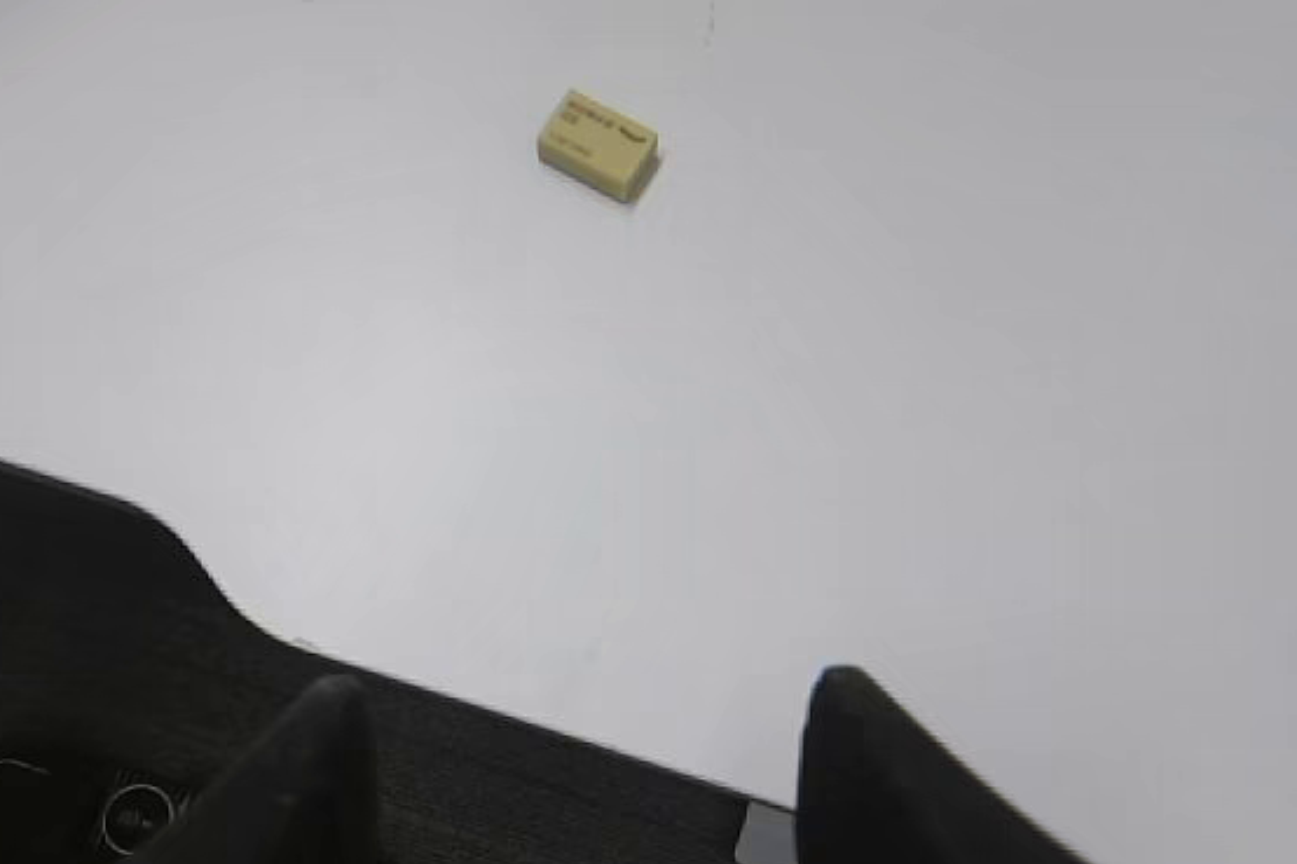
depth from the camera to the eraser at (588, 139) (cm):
35
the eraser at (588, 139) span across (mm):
22
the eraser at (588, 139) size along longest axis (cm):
3
